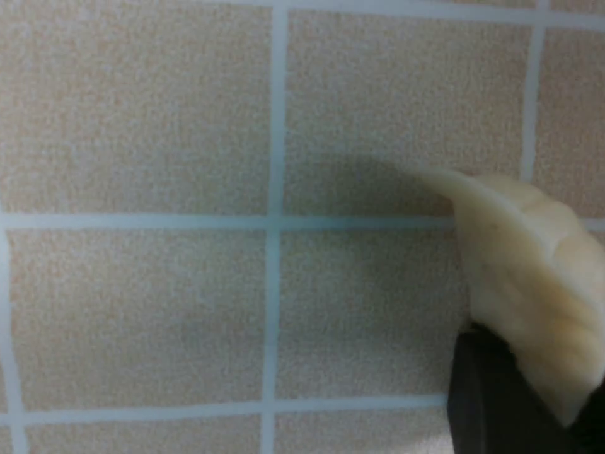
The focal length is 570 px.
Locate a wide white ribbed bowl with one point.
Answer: The camera can't see the wide white ribbed bowl from here.
